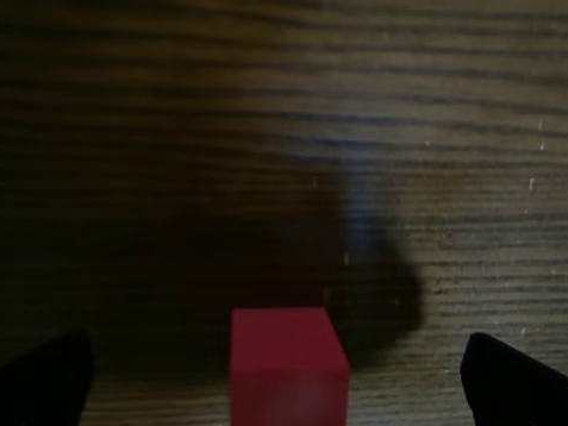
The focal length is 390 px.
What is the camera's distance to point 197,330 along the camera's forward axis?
0.345 feet

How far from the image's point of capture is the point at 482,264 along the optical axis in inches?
4.33

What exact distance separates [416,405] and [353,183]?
0.072 metres

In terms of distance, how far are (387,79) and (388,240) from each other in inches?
1.65

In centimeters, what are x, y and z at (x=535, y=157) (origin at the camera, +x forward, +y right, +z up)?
(10.5, 6.7, 1.5)

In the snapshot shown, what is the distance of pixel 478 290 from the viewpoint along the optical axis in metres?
0.112

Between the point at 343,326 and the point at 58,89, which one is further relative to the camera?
the point at 343,326

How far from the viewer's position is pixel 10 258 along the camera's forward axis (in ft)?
0.315

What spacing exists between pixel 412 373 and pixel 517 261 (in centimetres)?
4.4

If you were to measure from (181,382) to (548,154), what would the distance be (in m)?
0.119

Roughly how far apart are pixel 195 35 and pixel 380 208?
6.3cm

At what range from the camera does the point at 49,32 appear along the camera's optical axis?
0.086 meters

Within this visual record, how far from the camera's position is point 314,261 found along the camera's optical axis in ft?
0.343

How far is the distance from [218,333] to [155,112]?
61mm

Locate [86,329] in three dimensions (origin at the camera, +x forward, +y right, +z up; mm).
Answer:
(102, -53, -31)

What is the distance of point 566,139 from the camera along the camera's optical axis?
0.343 ft

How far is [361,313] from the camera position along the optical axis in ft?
0.359

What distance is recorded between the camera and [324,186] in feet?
0.329

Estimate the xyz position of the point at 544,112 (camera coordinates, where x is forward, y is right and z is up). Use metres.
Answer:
(0.102, 0.068, 0.026)
